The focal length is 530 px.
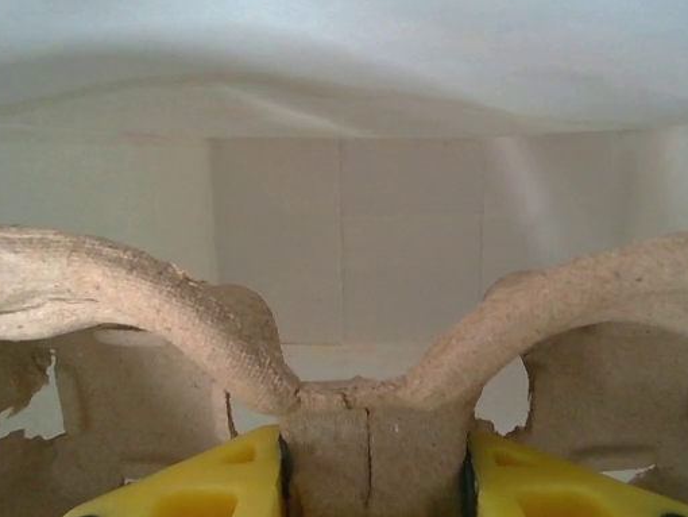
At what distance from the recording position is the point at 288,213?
10.79 inches

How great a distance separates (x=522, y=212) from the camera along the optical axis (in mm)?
266

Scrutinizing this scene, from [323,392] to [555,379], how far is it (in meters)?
0.051

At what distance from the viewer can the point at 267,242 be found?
0.279m

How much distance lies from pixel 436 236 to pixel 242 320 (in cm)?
20.5

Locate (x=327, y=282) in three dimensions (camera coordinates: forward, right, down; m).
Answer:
(0.282, -0.009, 0.013)

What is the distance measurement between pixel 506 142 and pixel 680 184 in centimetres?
9.0

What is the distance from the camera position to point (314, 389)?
7.6 centimetres

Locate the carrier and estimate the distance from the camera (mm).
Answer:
(120, 292), 73 mm

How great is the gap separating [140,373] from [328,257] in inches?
6.92

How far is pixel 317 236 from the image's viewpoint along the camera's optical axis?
27.6cm

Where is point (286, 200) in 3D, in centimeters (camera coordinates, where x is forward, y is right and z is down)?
(27.2, -2.9, -2.9)

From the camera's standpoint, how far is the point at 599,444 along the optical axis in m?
0.103

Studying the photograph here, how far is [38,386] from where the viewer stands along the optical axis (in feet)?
0.375

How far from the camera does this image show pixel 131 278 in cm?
7.3

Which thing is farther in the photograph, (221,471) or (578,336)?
(578,336)

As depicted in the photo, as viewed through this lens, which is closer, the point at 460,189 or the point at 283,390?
the point at 283,390

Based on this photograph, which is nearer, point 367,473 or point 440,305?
point 367,473
